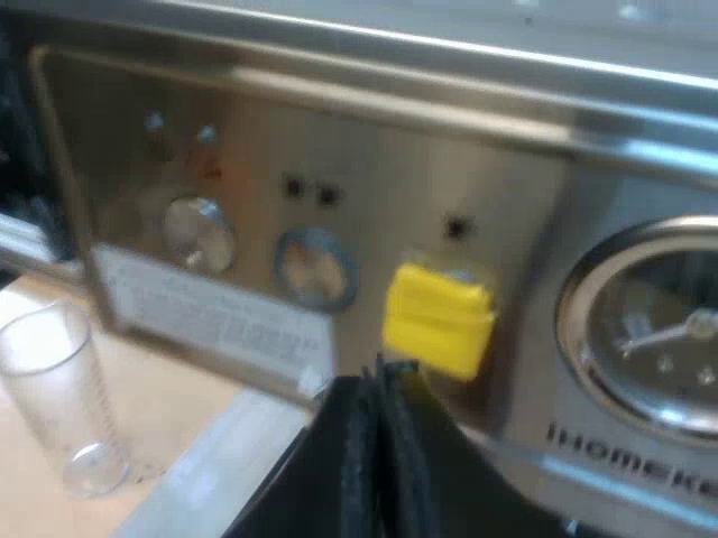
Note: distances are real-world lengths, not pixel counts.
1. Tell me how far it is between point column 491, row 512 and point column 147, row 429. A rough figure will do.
Roughly 17 inches in a straight line.
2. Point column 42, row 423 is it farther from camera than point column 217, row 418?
no
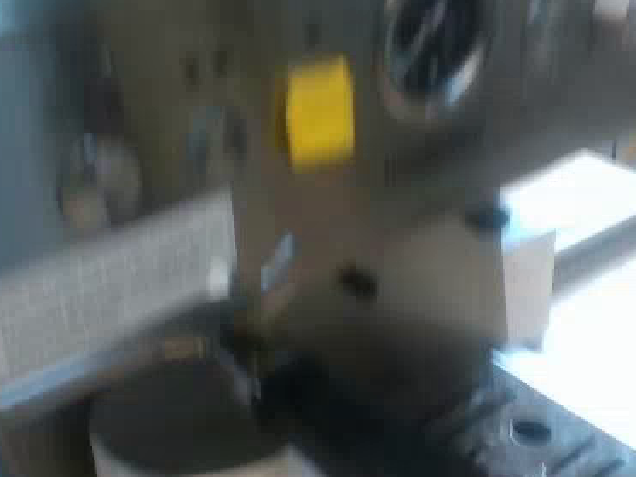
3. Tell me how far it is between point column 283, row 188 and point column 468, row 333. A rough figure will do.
Roughly 11 inches in a straight line.
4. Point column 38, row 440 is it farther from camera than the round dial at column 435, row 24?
yes
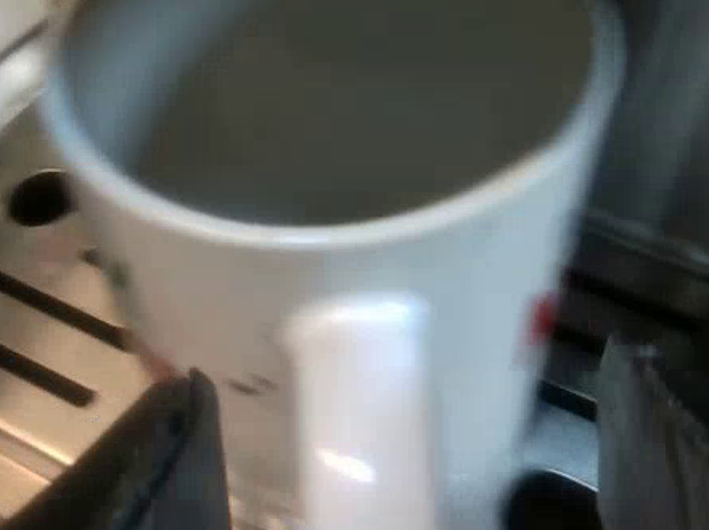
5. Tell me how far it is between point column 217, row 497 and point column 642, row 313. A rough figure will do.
Roughly 5 inches in a straight line.
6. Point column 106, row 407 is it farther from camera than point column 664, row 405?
yes
